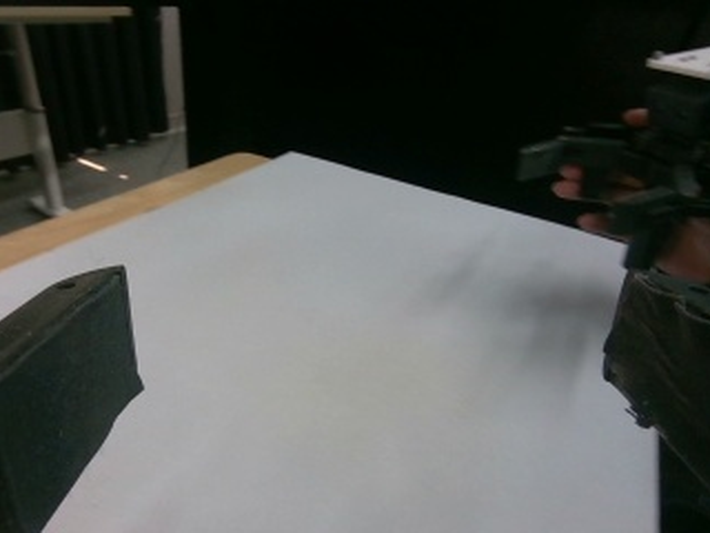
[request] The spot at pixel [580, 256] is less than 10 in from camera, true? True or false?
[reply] False.
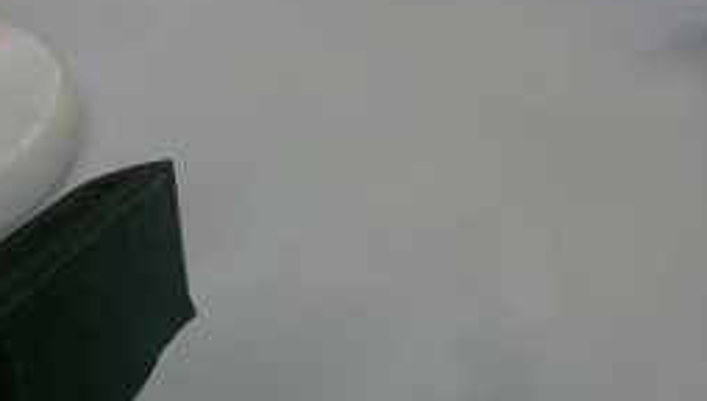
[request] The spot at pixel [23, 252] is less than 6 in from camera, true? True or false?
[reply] True.
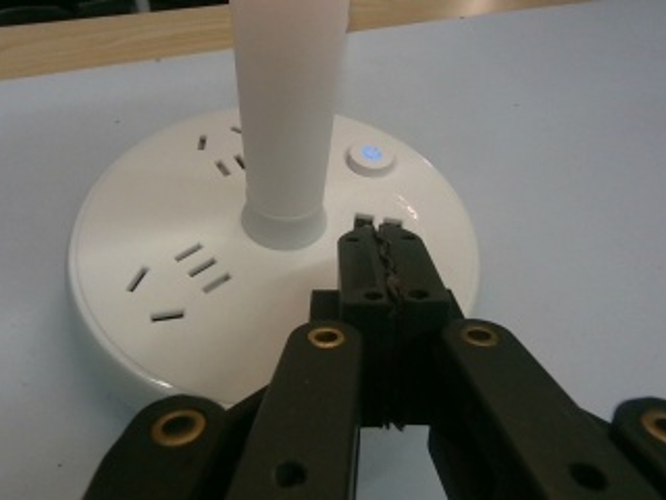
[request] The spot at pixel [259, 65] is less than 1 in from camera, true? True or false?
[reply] False.
